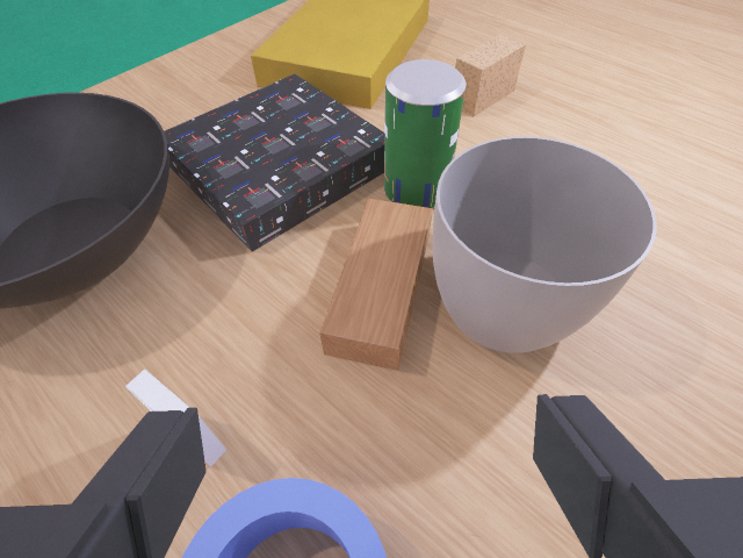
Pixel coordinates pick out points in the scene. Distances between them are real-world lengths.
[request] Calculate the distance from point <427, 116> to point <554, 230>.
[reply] about 14.1cm
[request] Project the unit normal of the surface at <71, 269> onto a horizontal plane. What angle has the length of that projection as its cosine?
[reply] about 17°
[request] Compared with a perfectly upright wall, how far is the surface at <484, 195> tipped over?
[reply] about 7°
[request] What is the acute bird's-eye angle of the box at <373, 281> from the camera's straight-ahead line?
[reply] about 15°
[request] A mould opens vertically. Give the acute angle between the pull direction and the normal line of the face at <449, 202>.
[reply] about 86°
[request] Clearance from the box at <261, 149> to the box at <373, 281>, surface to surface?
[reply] about 4.5cm
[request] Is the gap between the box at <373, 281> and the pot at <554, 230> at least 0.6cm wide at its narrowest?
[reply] yes
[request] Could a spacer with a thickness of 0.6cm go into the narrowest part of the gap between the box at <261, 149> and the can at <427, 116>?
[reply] yes
